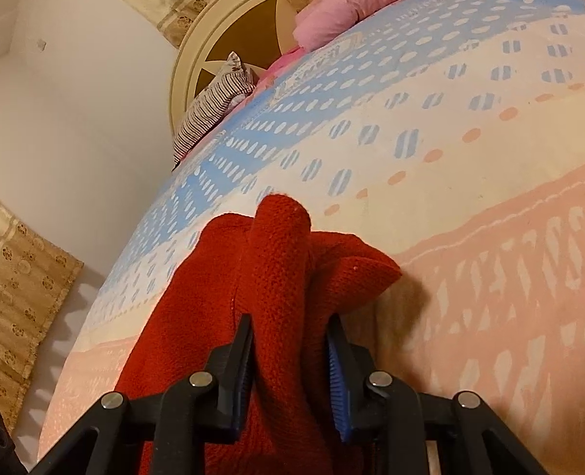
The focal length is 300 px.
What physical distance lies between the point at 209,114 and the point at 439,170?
1.464 meters

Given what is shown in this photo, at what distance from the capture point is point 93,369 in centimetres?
43.6

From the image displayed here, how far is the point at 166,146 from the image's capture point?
197.0 centimetres

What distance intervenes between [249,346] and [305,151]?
280 millimetres

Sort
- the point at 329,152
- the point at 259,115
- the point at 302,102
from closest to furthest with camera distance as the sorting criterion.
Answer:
the point at 329,152 → the point at 302,102 → the point at 259,115

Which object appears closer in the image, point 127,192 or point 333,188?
point 333,188

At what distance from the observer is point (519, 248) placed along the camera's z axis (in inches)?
4.16

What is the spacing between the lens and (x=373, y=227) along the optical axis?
183 millimetres

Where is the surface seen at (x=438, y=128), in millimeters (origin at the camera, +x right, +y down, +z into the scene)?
(110, -82, 195)

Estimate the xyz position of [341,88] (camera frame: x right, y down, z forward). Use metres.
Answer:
(0.076, -0.230, 0.418)

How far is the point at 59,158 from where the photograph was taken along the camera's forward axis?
1.645 m

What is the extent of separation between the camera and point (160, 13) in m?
1.238

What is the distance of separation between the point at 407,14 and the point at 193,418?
78.8 cm

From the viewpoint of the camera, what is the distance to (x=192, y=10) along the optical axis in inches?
48.66

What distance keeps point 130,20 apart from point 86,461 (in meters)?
2.108

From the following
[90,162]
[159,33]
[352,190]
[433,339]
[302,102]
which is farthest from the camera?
[90,162]

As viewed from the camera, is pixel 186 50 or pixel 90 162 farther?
pixel 90 162

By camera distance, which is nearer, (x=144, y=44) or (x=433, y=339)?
(x=433, y=339)

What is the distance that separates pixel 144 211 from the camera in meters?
2.125

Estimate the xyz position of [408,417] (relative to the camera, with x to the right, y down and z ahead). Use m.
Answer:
(0.028, 0.043, 0.059)

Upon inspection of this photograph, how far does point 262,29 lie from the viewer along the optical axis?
128.3 centimetres

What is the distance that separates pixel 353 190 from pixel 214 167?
1.704 ft

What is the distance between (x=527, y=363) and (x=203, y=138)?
1.502 meters
